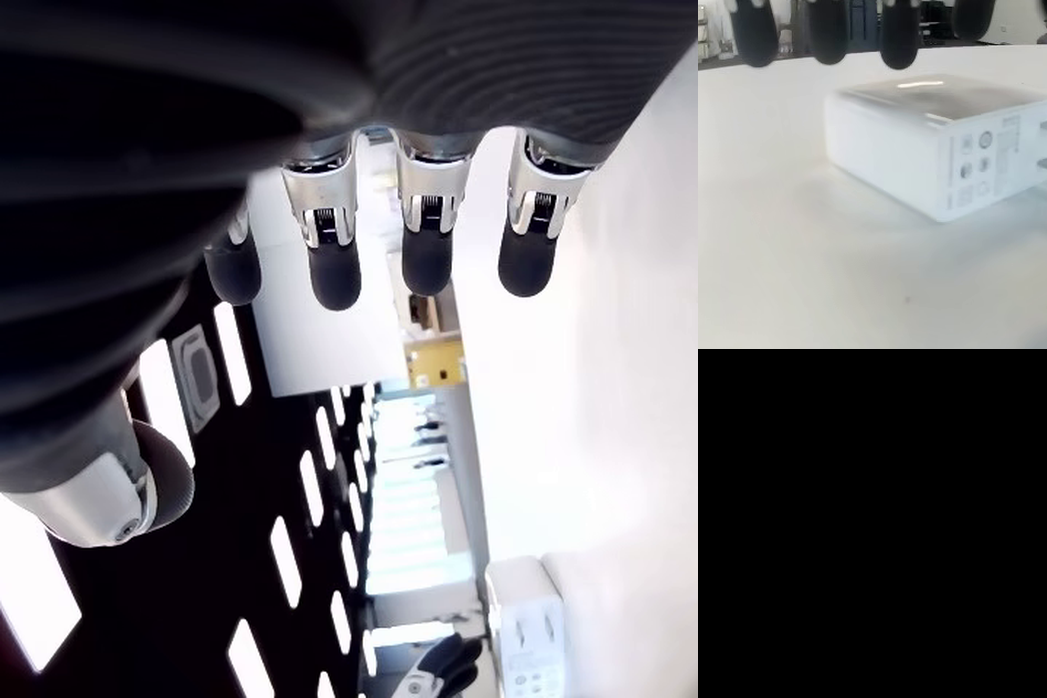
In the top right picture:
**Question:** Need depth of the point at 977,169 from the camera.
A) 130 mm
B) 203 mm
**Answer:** A

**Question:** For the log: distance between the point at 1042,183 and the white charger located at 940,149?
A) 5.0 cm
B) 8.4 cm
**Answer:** A

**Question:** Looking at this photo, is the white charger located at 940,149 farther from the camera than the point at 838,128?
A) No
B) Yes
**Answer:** A

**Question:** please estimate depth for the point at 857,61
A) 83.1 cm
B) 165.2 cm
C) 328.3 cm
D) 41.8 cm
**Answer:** D

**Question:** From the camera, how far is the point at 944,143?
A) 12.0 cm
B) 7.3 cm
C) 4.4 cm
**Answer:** A

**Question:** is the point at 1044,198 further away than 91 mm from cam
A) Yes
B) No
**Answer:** A

